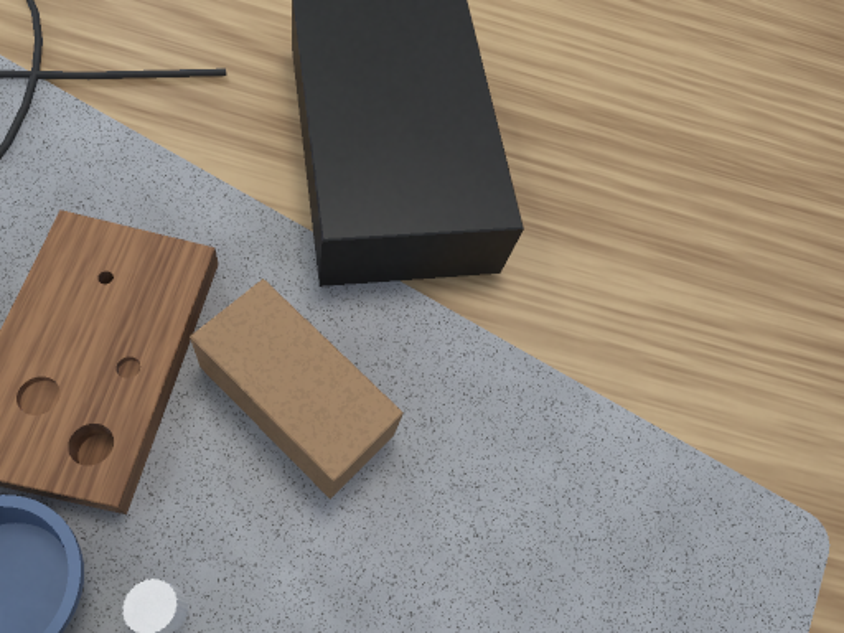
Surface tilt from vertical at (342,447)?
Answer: 90 degrees
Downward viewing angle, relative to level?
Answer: 64 degrees
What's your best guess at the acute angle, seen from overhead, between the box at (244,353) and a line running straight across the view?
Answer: 43 degrees
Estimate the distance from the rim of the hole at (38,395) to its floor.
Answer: 0.5 cm
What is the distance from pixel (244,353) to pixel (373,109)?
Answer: 14.0 cm
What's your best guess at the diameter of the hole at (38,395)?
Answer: 1.7 cm
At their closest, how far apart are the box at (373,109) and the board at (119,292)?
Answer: 4.9 cm
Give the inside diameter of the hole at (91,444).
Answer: 1.8 cm
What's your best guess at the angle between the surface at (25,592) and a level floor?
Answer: 0 degrees
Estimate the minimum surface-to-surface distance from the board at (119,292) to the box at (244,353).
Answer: 0.9 cm
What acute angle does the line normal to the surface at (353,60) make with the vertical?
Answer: 0 degrees
